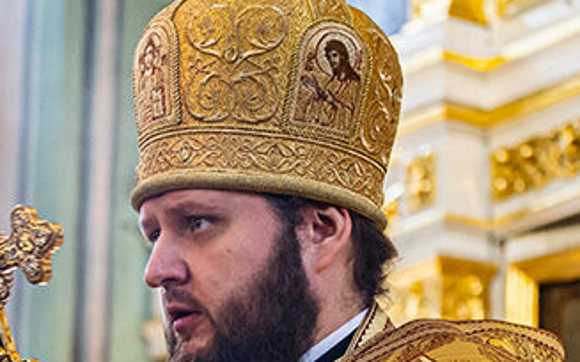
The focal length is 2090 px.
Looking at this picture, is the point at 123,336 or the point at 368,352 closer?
the point at 368,352

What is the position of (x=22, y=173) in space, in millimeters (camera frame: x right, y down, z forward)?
(-1251, -37, 9749)

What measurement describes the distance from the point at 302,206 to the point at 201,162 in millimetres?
193

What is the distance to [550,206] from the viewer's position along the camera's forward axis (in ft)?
26.8

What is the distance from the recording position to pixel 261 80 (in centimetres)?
374

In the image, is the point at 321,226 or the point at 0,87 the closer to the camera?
the point at 321,226

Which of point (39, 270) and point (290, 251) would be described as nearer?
point (39, 270)

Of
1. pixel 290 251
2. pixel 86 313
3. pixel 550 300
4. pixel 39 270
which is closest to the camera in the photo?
pixel 39 270

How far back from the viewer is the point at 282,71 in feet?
12.3

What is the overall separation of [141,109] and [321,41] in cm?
36

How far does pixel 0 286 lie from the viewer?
3.03 metres

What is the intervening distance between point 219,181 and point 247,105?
0.18 meters

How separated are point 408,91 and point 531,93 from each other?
1.95 ft

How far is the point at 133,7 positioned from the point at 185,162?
21.9 feet

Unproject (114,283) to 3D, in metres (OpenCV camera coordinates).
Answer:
(-0.83, 0.48, 9.87)

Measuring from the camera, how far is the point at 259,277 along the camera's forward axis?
3.50m

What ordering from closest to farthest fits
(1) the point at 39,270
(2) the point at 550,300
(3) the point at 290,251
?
(1) the point at 39,270, (3) the point at 290,251, (2) the point at 550,300

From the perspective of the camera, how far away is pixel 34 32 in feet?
32.7

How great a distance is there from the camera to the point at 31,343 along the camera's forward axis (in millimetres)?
9586

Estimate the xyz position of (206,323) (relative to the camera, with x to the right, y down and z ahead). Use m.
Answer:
(-0.14, 0.24, 3.49)

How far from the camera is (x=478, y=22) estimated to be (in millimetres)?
8647

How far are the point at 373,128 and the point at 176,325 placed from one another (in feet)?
1.88

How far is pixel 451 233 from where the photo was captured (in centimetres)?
834
